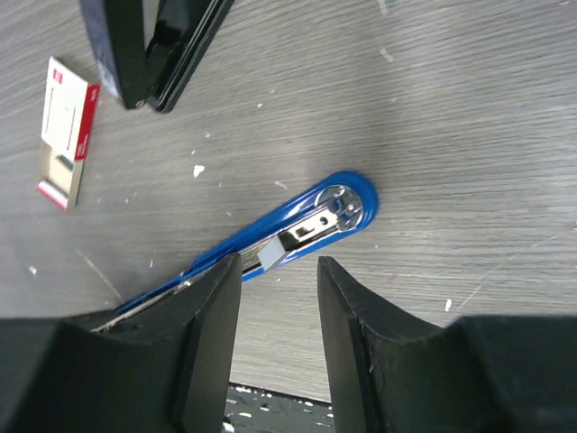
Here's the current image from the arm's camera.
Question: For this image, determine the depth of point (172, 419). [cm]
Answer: about 7cm

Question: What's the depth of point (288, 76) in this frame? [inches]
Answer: about 8in

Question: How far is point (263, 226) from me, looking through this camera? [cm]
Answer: about 24cm

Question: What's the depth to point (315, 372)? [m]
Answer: about 0.27m

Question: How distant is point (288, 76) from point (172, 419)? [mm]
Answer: about 183mm

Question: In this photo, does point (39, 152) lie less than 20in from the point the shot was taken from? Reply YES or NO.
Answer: YES

